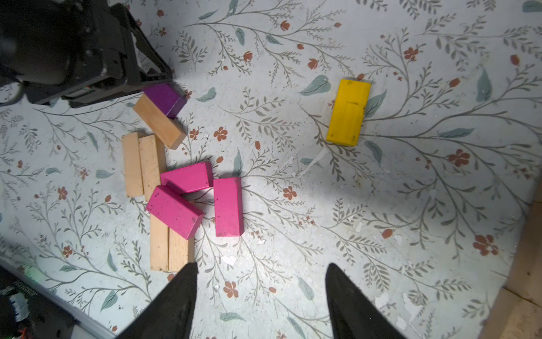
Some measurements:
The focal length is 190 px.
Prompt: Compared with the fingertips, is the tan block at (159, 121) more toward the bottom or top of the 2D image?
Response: top

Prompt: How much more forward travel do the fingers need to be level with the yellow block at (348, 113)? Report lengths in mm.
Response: 131 millimetres

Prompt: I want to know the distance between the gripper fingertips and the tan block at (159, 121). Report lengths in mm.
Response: 214 millimetres

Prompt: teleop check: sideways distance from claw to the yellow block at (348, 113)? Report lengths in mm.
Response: right by 84 millimetres

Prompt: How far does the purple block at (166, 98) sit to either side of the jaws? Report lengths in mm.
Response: left by 121 millimetres

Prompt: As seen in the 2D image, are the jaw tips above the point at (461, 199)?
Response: no

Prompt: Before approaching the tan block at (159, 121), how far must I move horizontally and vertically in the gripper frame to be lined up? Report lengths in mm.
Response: left by 128 millimetres and up by 29 millimetres

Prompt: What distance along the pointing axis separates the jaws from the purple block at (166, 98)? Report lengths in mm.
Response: 181 millimetres

